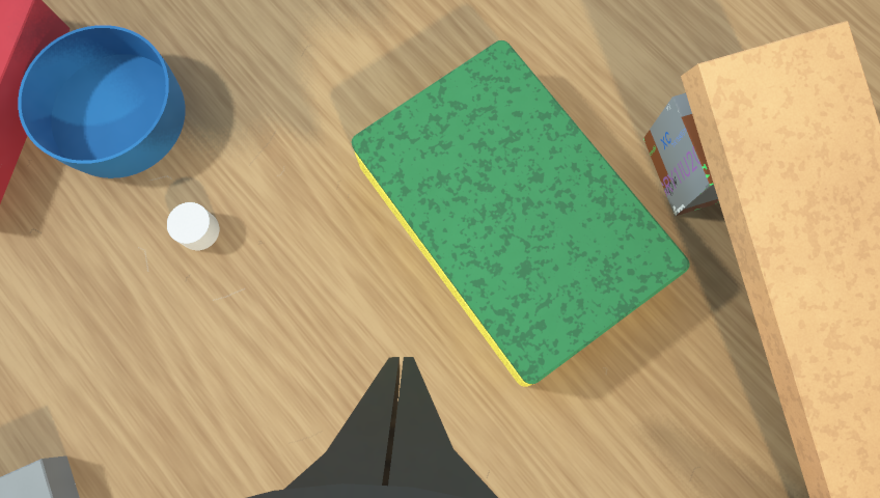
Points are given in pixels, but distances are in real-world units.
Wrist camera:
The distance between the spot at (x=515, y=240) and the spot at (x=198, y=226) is 0.120 m.
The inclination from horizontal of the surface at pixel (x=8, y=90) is 90 deg.
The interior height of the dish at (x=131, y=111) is 0.018 m.
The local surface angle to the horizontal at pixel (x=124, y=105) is 0 deg.
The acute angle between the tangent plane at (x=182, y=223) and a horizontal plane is 0 deg.
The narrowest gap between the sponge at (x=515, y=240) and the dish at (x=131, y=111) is 0.075 m.
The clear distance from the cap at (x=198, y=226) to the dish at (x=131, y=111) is 0.026 m.
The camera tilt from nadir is 14 deg.
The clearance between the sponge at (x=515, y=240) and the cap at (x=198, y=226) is 0.061 m.
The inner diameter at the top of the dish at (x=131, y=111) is 0.056 m.
